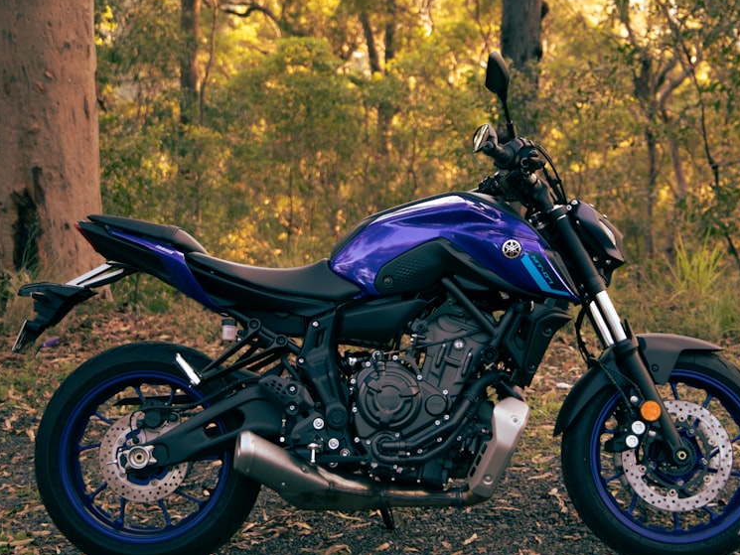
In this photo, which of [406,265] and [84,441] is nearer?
[406,265]

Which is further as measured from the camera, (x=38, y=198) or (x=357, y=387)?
(x=38, y=198)

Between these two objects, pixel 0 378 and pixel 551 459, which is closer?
pixel 551 459

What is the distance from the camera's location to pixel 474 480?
367 centimetres

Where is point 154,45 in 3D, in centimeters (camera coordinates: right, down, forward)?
(-334, -361, 1618)

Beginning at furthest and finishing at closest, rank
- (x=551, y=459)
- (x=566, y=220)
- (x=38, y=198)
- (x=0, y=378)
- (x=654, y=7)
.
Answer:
(x=654, y=7), (x=38, y=198), (x=0, y=378), (x=551, y=459), (x=566, y=220)

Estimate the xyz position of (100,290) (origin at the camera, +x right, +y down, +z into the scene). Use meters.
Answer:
(-2.20, 0.11, 8.51)

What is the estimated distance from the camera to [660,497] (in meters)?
3.79

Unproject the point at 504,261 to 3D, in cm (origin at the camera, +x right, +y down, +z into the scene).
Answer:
(48, -6, 368)

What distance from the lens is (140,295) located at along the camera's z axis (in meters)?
9.61

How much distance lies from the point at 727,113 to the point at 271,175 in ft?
33.6

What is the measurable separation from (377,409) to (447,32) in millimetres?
29293

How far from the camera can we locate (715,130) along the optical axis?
61.6ft

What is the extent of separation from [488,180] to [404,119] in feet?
45.3

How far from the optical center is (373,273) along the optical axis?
12.3 ft

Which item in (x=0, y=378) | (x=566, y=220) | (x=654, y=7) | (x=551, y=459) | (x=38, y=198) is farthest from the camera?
(x=654, y=7)

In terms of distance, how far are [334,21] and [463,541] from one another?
30716 mm

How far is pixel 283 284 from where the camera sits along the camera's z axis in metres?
3.79

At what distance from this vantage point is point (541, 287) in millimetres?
3688

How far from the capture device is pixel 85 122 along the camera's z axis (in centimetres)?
831

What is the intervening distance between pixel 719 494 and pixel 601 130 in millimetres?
8101

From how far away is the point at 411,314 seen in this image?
3787mm

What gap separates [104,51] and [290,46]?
585cm
